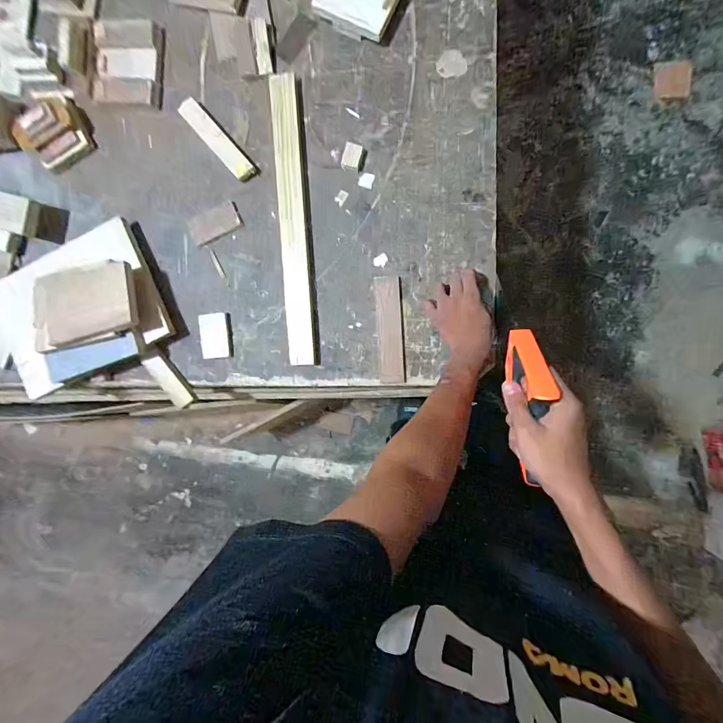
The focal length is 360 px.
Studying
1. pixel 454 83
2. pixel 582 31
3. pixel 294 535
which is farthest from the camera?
pixel 582 31

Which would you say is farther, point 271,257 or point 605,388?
point 605,388

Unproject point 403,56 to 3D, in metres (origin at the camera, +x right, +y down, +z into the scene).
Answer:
(0.068, -0.493, 0.588)

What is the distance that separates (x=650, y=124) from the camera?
136.7 centimetres

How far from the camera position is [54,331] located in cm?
58.2

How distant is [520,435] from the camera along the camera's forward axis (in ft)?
1.203

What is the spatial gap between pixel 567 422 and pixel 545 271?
128.6cm

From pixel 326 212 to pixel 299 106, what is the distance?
6.88 inches

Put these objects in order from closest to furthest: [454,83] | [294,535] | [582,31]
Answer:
[294,535] → [454,83] → [582,31]

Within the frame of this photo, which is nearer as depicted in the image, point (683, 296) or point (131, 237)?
point (131, 237)

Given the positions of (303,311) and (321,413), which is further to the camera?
(321,413)

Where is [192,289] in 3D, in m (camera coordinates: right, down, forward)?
(-0.297, -0.127, 0.641)

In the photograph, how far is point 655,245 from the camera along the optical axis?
4.520ft

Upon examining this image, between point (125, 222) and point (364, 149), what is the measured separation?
1.395 ft

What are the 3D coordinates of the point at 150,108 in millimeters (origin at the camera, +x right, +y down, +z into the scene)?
(-361, -434, 623)

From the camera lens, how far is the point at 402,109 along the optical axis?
1.945 feet

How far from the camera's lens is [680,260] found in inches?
54.62

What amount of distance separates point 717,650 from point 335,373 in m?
1.941

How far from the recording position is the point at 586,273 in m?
1.408

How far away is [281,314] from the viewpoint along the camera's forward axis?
62.8 centimetres

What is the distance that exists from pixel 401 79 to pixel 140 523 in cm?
196.0

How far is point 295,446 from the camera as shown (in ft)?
5.020

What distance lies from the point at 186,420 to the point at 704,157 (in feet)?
7.519
